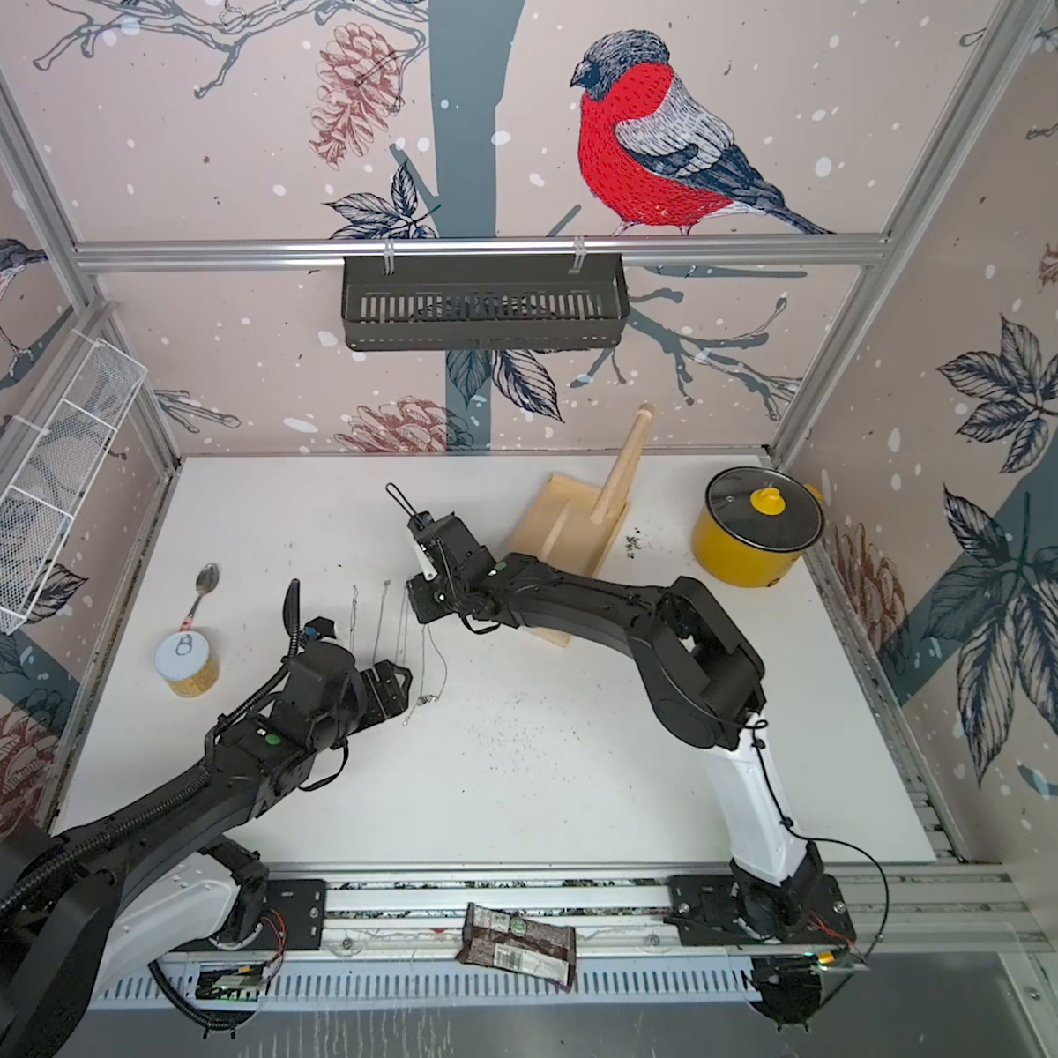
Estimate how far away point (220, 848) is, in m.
0.673
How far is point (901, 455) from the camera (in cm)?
92.8
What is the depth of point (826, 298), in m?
1.026
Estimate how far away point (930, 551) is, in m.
0.851
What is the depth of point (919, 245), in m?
0.908
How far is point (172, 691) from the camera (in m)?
0.923
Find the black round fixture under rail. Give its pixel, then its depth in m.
(793, 996), 0.711 m
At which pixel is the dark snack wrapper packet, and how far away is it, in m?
(511, 941), 0.713 m
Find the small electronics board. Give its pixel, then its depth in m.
(243, 984), 0.712 m
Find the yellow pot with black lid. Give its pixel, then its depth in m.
(756, 523), 0.971 m
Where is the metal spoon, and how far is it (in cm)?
(207, 577), 103.6 cm
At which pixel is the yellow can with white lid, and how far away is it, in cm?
(183, 659), 90.7 cm
